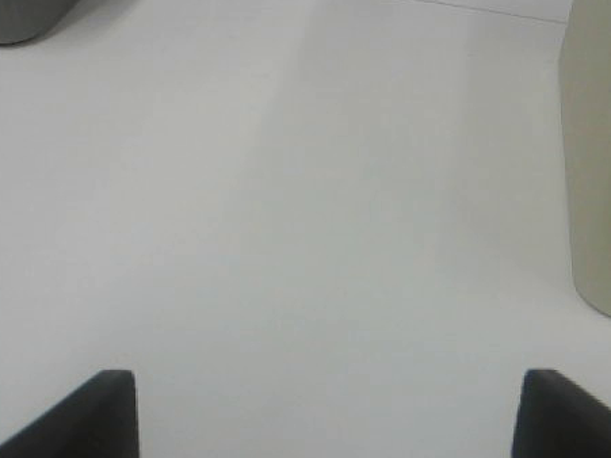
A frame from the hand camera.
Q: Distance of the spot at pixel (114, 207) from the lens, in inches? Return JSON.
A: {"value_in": 15.4}
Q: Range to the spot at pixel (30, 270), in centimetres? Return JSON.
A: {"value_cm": 36.2}
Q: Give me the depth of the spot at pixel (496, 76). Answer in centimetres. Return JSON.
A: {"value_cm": 47.6}
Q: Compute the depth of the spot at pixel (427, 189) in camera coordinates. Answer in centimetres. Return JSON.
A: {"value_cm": 40.3}
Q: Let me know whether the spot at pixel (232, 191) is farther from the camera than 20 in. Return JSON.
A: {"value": false}
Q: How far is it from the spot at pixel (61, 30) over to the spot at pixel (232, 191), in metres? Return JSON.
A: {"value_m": 0.209}
